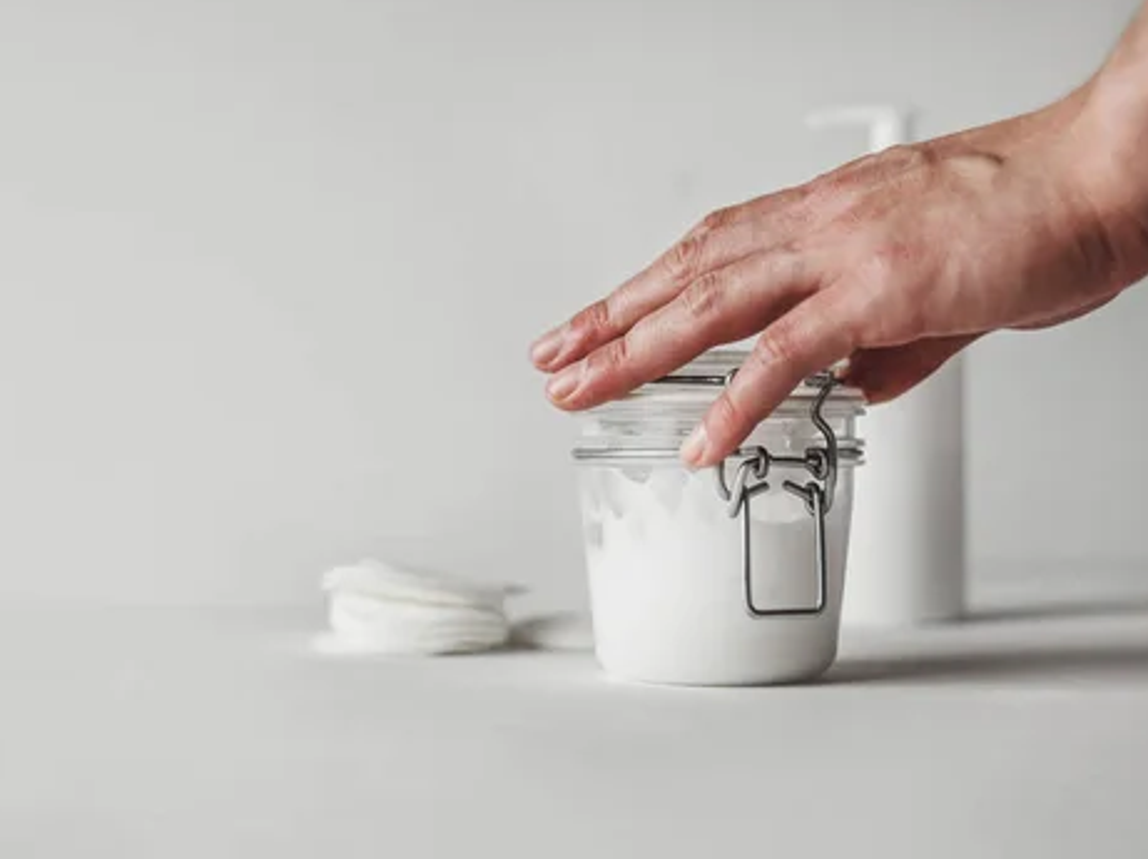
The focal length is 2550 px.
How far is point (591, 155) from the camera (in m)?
1.100
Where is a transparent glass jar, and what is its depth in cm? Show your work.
Location: (718, 534)
Opposite edges: (696, 683), (743, 352)
Apparent span = sqrt((743 - 696)^2 + (683 - 352)^2) = 334 px
Real span: about 9.5 cm
Depth = focal length * real span / apparent span = 2550 * 9.5 / 334 = 72.5 cm
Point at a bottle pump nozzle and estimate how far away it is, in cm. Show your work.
Location: (867, 118)
Opposite edges: (808, 115), (907, 128)
Apparent span = sqrt((907 - 808)^2 + (128 - 115)^2) = 100 px
Real span: about 3.7 cm
Depth = focal length * real span / apparent span = 2550 * 3.7 / 100 = 94.3 cm
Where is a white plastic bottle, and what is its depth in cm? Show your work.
Location: (907, 474)
Opposite edges: (882, 105), (917, 623)
Apparent span = sqrt((917 - 882)^2 + (623 - 105)^2) = 519 px
Real span: about 19.1 cm
Depth = focal length * real span / apparent span = 2550 * 19.1 / 519 = 93.8 cm
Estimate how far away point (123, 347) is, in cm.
106.5
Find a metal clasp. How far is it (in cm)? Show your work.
Location: (803, 491)
Opposite edges: (768, 616), (820, 377)
Apparent span = sqrt((820 - 768)^2 + (616 - 377)^2) = 245 px
Real span: about 6.9 cm
Depth = focal length * real span / apparent span = 2550 * 6.9 / 245 = 71.8 cm
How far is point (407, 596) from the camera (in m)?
0.833
